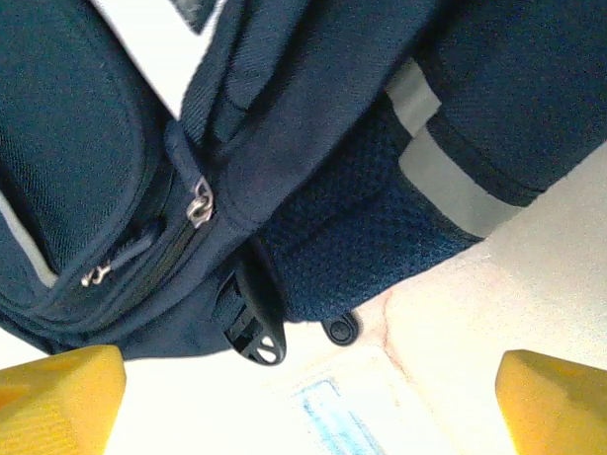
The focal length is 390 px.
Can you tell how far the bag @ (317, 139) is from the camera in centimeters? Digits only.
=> 10.6
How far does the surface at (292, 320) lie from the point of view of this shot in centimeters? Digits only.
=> 13.9
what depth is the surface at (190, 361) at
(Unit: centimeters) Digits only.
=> 23.4
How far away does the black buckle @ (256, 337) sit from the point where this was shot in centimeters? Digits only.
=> 13.8
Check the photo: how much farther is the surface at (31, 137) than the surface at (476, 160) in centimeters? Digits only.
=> 9.2
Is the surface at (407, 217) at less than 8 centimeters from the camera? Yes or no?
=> No
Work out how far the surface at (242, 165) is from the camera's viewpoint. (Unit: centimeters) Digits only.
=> 12.3
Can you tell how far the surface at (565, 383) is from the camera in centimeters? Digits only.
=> 7.2
